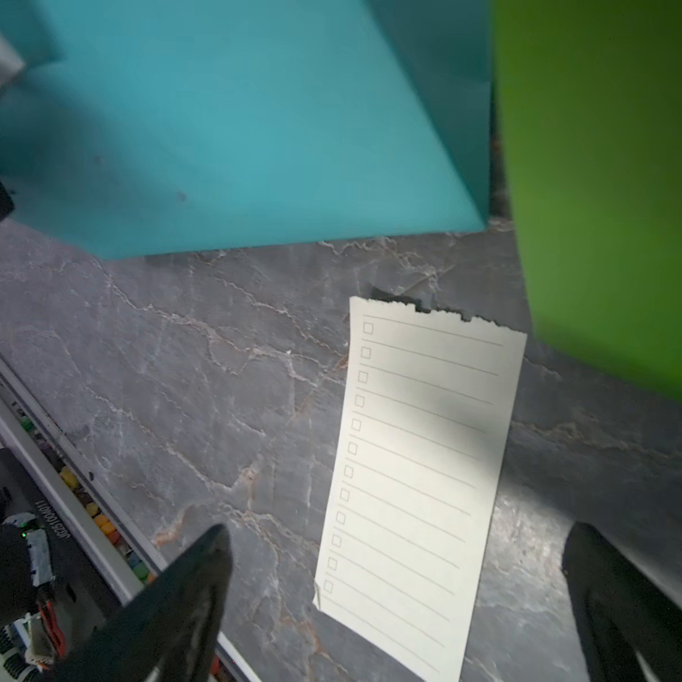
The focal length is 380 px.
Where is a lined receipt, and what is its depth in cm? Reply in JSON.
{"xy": [434, 367], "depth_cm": 15.0}
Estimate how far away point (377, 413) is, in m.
0.161
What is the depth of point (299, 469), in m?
0.180
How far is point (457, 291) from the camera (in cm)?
14.6
